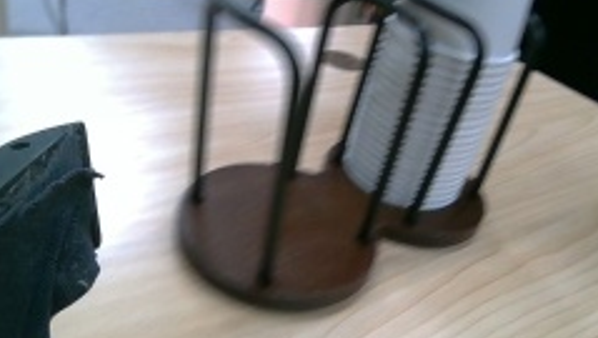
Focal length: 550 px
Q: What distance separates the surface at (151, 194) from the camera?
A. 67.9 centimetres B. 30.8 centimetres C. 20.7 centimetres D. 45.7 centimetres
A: B
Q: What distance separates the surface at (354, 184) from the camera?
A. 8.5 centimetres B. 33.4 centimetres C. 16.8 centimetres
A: B
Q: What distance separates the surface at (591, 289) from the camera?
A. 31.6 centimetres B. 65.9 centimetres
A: A
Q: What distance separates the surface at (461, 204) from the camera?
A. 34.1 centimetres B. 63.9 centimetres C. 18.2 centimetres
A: A
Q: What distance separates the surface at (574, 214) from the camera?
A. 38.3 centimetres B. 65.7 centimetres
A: A
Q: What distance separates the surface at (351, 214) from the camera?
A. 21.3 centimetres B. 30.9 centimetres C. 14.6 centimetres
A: B
